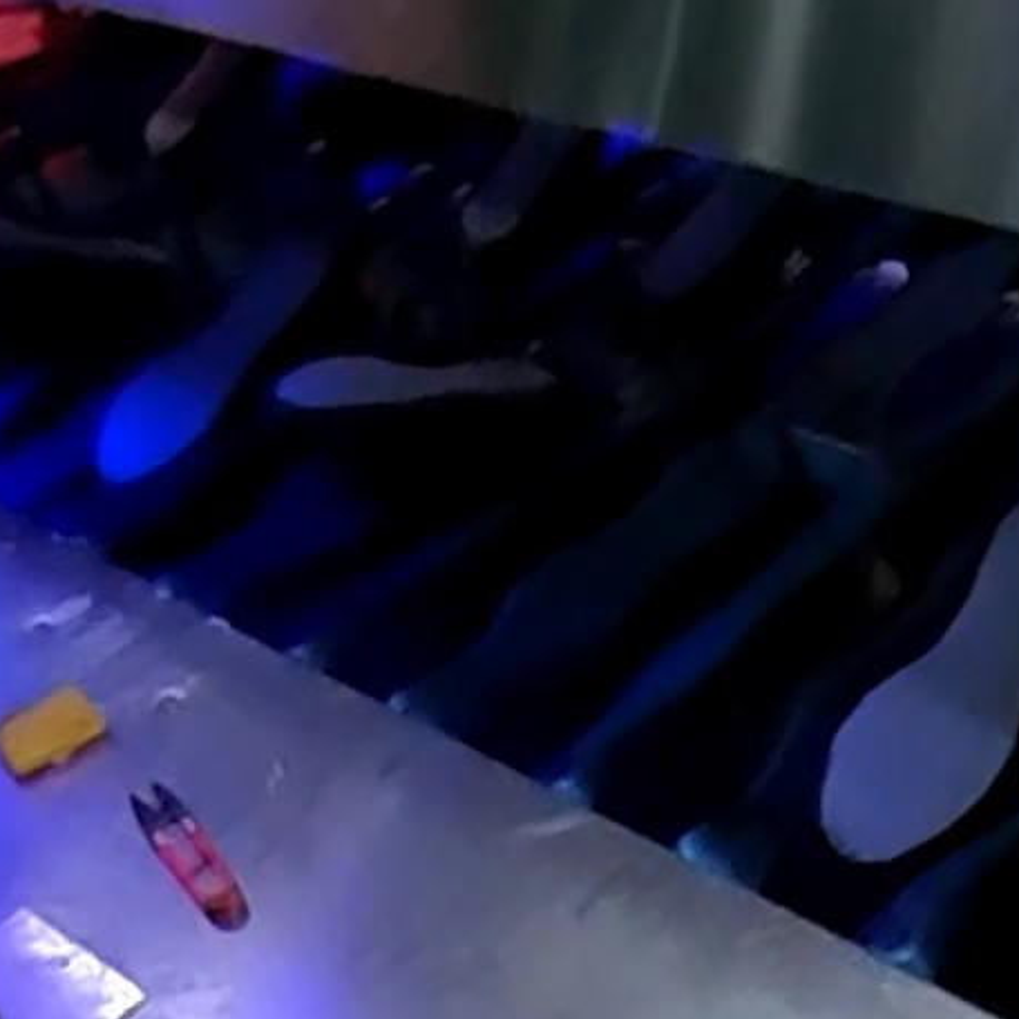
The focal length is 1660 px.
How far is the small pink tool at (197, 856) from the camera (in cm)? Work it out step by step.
Edges: (142, 793), (239, 930)
True span across the line of sight ~ 7.7 cm
Apparent span = sqrt((239 - 142)**2 + (930 - 793)**2) = 168 px
Distance = focal length * true span / apparent span = 1660 * 7.7 / 168 = 76.1 cm
